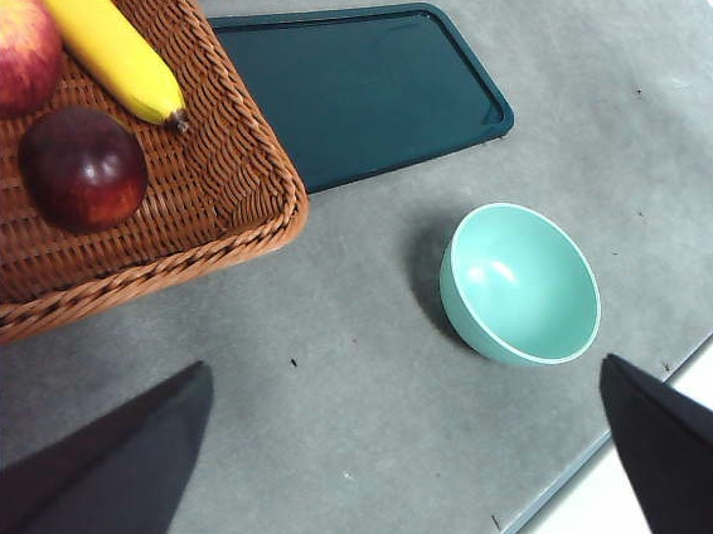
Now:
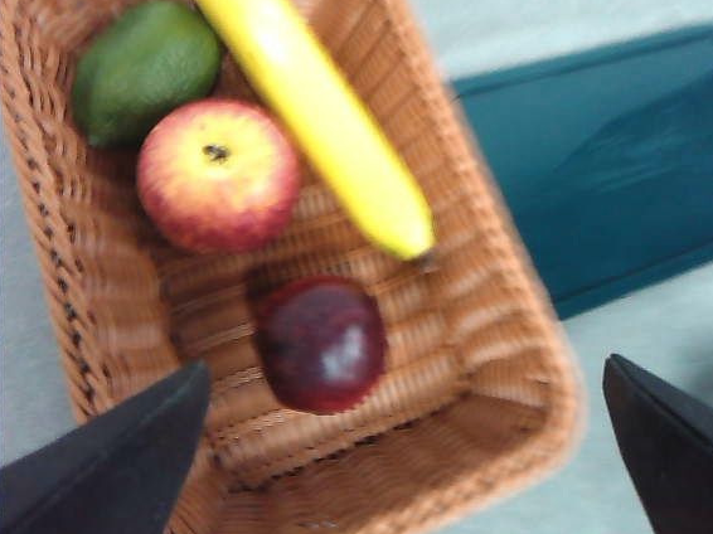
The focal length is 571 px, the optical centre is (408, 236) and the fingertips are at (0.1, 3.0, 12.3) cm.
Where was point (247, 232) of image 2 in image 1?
[12, 71]
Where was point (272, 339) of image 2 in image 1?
[31, 144]
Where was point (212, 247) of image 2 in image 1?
out of view
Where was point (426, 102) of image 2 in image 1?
[179, 0]
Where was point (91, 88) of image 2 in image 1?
out of view
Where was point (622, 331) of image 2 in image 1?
[359, 201]
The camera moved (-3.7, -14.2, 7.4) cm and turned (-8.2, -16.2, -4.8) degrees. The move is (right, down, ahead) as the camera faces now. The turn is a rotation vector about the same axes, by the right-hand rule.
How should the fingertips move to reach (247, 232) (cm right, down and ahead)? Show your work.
Same point in image 1: (12, 71)
Lens distortion: small
With the camera's turn undone = (12, 71) rotated by (8.2, 16.2, 4.8) degrees = (219, -17)
Disparity in y = -17 - 232 = -249 px
Pixels from centre = -17 - 236 = -253 px
Depth = (focal length * move down - pixels from centre * move ahead) / disparity = (571 * (-14.2) - (-253) * 7.4) / (-249) = (-8108.2 - (-1872.2)) / (-249) = -6236 / (-249) = 25.0 cm
Right of the camera = (x - centre x) * depth / focal length = (247 - 408) * 25.0 / 571 = -7.0 cm
Down from the camera = (y - centre y) * depth / focal length = (232 - 236) * 25.0 / 571 = -0.2 cm
From the fingertips = (right, down, depth) - fingertips = (-7.0, -0.2, 25.0) - (0.1, 3.0, 12.3) = (-7.1, -3.2, 12.7) cm
Between the fingers? no
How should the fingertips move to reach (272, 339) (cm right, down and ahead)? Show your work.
Same point in image 1: (31, 144)
Lens distortion: small
With the camera's turn undone = (31, 144) rotated by (8.2, 16.2, 4.8) degrees = (233, 52)
Disparity in y = 52 - 339 = -287 px
Pixels from centre = 52 - 236 = -184 px
Depth = (focal length * move down - pixels from centre * move ahead) / disparity = (571 * (-14.2) - (-184) * 7.4) / (-287) = (-8108.2 - (-1361.6)) / (-287) = -6746.6 / (-287) = 23.5 cm
Right of the camera = (x - centre x) * depth / focal length = (272 - 408) * 23.5 / 571 = -5.6 cm
Down from the camera = (y - centre y) * depth / focal length = (339 - 236) * 23.5 / 571 = 4.2 cm
From the fingertips = (right, down, depth) - fingertips = (-5.6, 4.2, 23.5) - (0.1, 3.0, 12.3) = (-5.7, 1.2, 11.2) cm
Between the fingers? no
